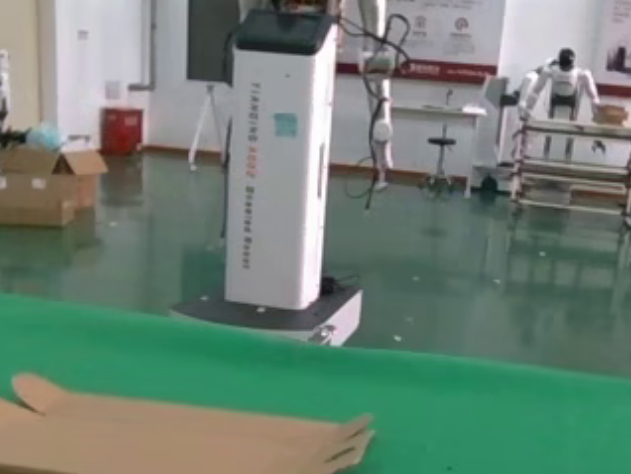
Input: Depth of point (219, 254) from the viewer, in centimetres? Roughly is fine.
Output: Somewhere near 445 cm.
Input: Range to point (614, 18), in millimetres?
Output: Estimated at 6234 mm.
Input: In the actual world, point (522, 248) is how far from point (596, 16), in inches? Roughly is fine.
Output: I get 100 in.
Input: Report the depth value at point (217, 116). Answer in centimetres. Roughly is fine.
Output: Estimated at 710 cm.
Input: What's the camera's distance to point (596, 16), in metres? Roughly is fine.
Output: Around 6.28 m.
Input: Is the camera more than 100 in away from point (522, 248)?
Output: Yes.
